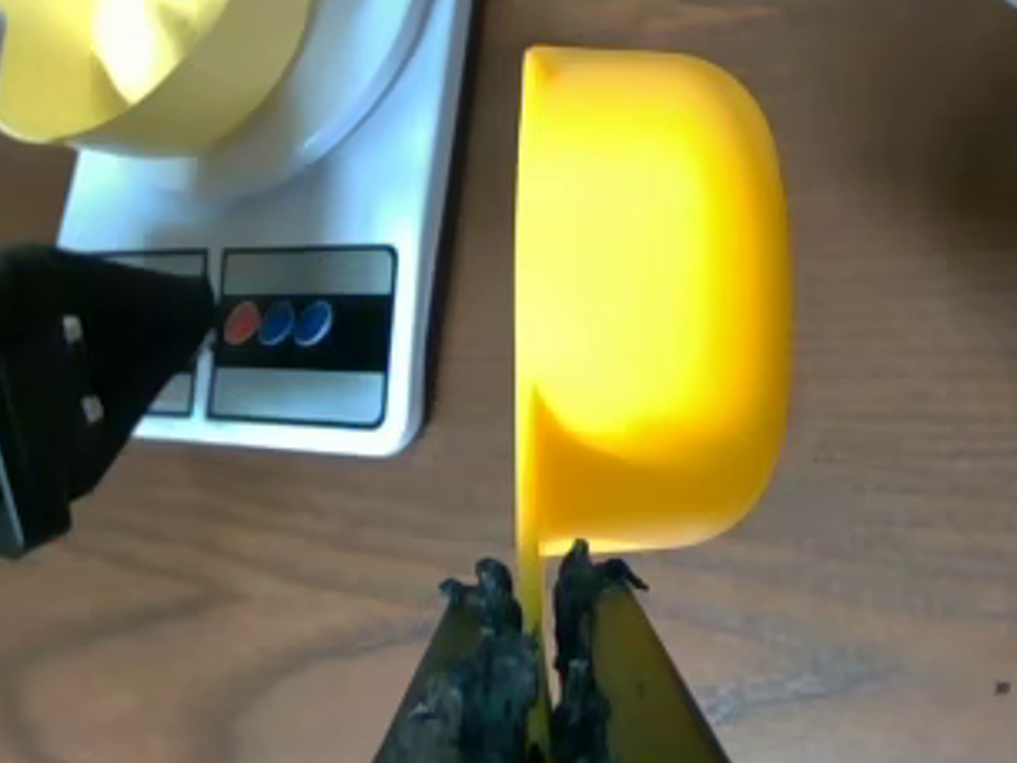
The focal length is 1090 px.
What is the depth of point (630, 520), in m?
0.099
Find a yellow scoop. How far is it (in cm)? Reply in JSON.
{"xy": [657, 272], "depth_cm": 9.8}
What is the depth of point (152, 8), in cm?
36.8
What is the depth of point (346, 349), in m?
0.329
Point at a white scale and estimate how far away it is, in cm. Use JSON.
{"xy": [299, 212], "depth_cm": 34.7}
